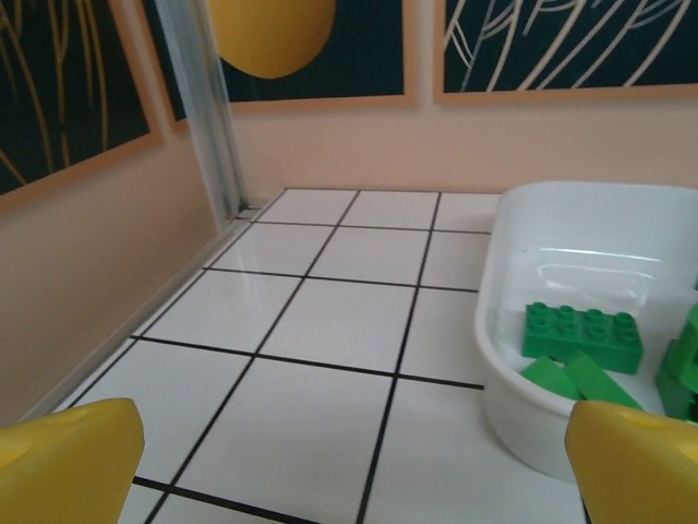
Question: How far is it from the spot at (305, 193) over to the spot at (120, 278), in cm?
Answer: 24.0 cm.

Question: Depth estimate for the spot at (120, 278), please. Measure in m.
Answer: 0.405 m.

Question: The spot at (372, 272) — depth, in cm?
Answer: 37.8 cm.

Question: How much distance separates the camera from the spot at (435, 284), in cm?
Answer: 35.4 cm.

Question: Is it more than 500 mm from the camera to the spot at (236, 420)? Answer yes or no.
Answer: No.

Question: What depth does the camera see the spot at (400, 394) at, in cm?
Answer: 26.0 cm.

